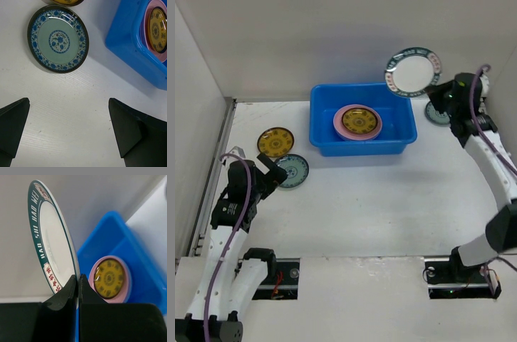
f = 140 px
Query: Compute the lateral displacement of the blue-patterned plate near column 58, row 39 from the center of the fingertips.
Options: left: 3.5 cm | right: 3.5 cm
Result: left: 3.5 cm
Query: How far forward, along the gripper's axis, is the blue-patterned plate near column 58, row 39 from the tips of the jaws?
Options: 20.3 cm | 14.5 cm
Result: 20.3 cm
